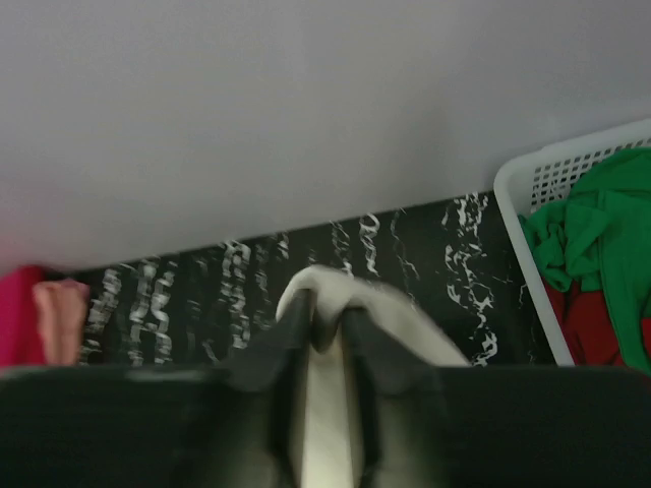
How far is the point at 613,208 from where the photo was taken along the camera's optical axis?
1.298 ft

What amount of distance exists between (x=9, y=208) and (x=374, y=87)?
0.475m

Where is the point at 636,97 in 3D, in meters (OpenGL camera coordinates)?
(0.311, 0.154, -0.400)

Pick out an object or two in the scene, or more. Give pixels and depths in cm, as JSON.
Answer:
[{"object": "green t-shirt", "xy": [600, 229], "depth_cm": 38.6}]

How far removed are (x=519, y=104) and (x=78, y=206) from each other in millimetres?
531

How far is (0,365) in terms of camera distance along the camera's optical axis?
560mm

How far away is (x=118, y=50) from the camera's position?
1.000 feet

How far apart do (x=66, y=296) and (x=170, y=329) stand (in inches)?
7.81

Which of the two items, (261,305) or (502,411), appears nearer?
(502,411)

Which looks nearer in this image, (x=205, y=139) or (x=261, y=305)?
(x=205, y=139)

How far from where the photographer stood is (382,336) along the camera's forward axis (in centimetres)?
9.9

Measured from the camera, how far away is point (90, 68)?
318mm

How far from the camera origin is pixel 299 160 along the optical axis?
454mm

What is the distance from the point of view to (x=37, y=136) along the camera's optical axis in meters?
0.382

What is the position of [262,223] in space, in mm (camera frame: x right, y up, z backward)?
(-98, 37, -589)

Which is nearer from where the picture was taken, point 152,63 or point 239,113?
point 152,63

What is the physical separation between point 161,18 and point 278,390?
31.3cm

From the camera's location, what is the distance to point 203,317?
0.599m
